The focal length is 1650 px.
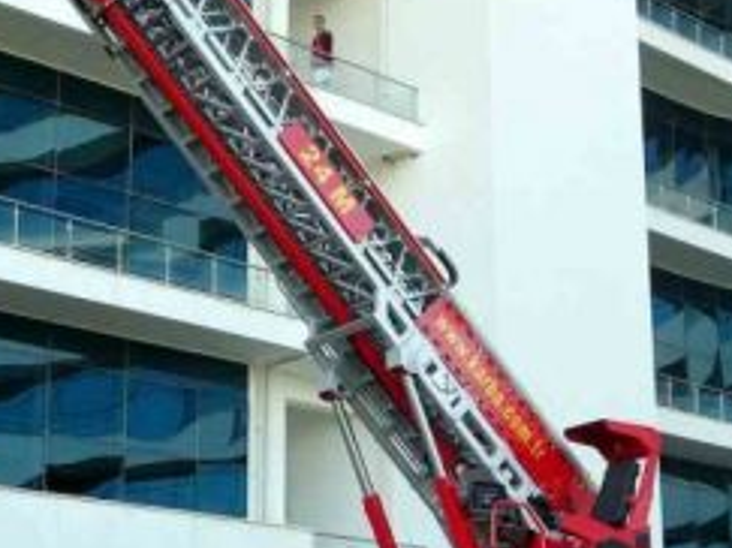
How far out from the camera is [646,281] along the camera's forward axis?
3089cm

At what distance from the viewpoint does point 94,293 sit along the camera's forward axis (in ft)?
82.8

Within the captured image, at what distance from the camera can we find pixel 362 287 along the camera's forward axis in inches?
555

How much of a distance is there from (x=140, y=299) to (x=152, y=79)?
38.4ft

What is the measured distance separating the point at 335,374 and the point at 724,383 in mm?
24641

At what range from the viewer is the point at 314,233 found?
1424 cm

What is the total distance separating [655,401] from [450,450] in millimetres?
18830

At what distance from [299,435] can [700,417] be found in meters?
9.43

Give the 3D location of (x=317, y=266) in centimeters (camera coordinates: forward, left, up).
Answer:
(1422, 42, 6)

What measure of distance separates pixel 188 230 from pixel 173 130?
13.2 metres

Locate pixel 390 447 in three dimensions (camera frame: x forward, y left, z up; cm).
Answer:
(1442, -21, -152)

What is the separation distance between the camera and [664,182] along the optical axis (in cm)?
3676

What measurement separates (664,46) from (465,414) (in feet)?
74.7

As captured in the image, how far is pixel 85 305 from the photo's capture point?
25458 mm

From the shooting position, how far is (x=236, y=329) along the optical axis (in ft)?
88.2

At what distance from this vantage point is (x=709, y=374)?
37294 millimetres

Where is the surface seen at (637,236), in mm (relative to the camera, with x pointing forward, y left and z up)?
(30919, -4977, 676)

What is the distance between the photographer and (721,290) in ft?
127
